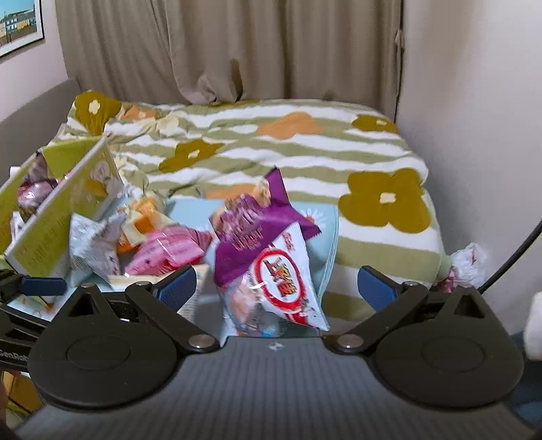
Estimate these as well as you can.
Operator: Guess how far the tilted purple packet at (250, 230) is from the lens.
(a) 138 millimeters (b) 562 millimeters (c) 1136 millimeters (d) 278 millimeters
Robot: d
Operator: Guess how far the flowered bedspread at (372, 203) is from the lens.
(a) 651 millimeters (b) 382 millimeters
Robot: a
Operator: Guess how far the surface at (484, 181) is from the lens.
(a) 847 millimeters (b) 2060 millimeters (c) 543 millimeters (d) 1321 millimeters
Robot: c
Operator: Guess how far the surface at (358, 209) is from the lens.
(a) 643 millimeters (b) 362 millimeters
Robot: a
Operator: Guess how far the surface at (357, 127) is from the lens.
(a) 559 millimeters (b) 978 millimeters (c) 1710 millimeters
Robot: b
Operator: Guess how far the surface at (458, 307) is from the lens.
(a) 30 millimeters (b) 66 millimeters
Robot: b
